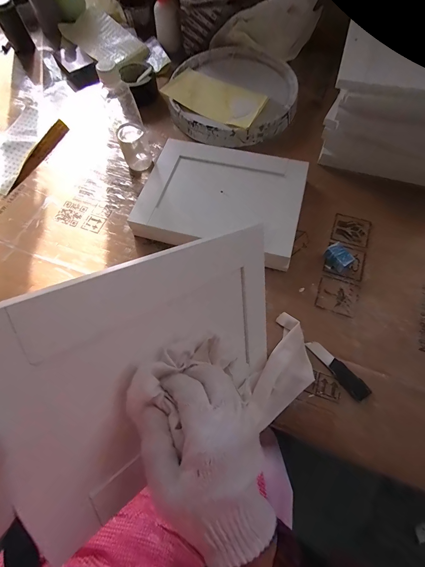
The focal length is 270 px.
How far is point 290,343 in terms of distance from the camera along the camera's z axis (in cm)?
38.5

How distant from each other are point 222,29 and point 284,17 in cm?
14.0

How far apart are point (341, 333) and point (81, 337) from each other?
0.37 m

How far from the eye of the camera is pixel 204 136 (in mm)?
567

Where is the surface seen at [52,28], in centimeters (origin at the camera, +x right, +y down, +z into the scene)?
(-42.3, -67.1, 70.5)

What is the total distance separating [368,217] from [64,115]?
0.70 metres

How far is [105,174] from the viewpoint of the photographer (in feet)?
1.84

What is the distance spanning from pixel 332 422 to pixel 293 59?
797mm

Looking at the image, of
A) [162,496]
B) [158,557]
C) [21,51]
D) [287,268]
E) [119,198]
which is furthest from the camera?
[21,51]

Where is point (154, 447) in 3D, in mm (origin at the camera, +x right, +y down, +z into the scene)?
(-45, 128, 208)

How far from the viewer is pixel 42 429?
0.19m

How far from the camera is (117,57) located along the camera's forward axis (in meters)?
0.66

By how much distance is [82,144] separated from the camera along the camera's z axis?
1.944 feet

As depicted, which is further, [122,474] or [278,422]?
[278,422]

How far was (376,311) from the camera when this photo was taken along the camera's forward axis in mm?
425

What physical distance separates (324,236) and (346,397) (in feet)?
0.88

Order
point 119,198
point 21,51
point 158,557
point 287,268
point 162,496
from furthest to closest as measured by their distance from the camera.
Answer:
point 21,51
point 119,198
point 287,268
point 158,557
point 162,496

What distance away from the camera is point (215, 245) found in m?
0.26

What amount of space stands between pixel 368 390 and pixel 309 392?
7.8 cm

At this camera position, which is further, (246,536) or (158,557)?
(158,557)

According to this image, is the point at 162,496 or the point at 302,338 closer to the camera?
the point at 162,496

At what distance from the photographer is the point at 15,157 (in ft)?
1.89

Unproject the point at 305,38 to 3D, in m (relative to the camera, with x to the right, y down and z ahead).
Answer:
(0.224, -0.591, 0.646)
